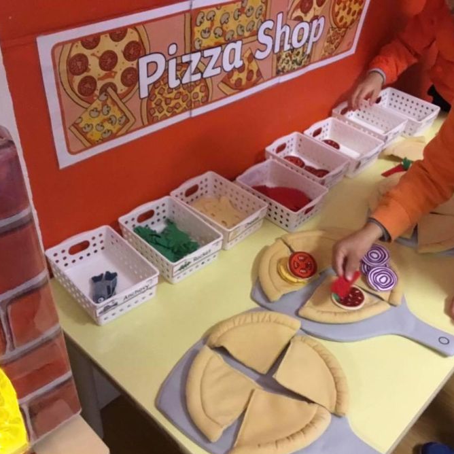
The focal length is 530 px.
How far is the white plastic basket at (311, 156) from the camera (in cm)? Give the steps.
Edges: (275, 140), (344, 175)
Physical size ≈ 16.3 cm
Size in pixels = √((344 - 275)² + (175 - 140)²) = 77 px
Depth = focal length × physical size / size in pixels = 530 × 16.3 / 77 = 112.2 cm
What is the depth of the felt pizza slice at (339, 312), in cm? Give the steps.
Edges: (309, 298), (390, 306)
Physical size ≈ 12.0 cm
Size in pixels = √((390 - 309)² + (306 - 298)²) = 81 px
Depth = focal length × physical size / size in pixels = 530 × 12.0 / 81 = 78.5 cm
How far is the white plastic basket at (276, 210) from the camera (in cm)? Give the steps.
Edges: (242, 173), (314, 214)
Physical size ≈ 15.9 cm
Size in pixels = √((314 - 242)² + (214 - 173)²) = 83 px
Depth = focal length × physical size / size in pixels = 530 × 15.9 / 83 = 101.5 cm
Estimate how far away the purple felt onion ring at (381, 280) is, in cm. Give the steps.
Edges: (365, 279), (397, 279)
Physical size ≈ 4.9 cm
Size in pixels = 397 - 365 = 32 px
Depth = focal length × physical size / size in pixels = 530 × 4.9 / 32 = 81.2 cm
